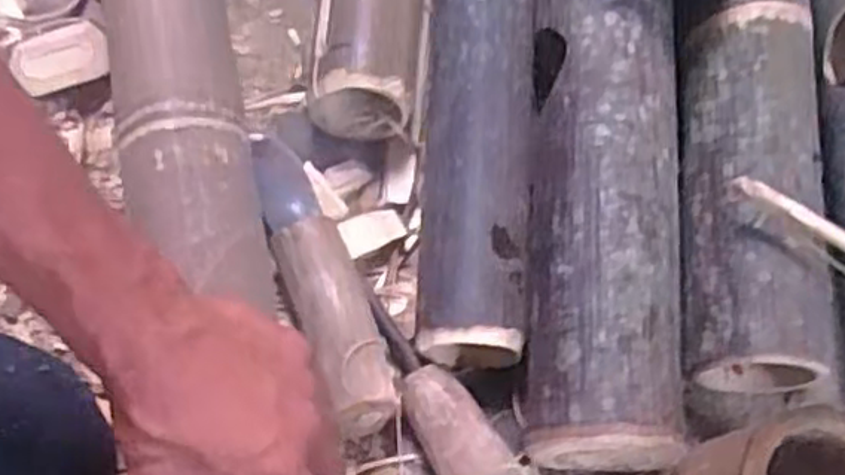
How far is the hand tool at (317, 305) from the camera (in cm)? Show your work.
Edges: (259, 134), (382, 430)
Real span parallel to the image plane ≈ 18.9 cm
Span in the image = √((382 − 259)² + (430 − 134)²) = 321 px
Focal length ≈ 940 px
Depth = focal length × real span ÷ span in the image = 940 × 18.9 ÷ 321 = 55.3 cm
